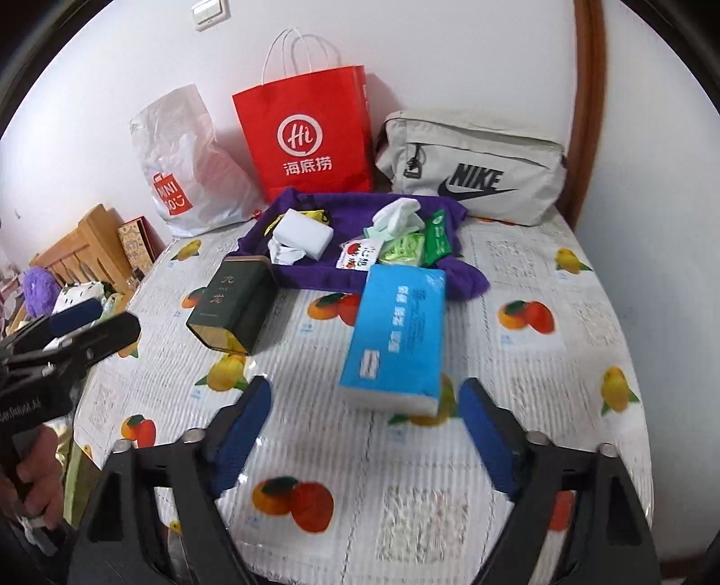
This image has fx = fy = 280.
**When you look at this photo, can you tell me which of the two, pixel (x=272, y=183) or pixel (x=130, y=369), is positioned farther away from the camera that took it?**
Pixel (x=272, y=183).

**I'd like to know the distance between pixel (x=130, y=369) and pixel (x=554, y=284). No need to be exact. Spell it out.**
Sixty-eight centimetres.

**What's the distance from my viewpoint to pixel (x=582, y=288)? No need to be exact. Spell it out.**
Thirty-four centimetres.

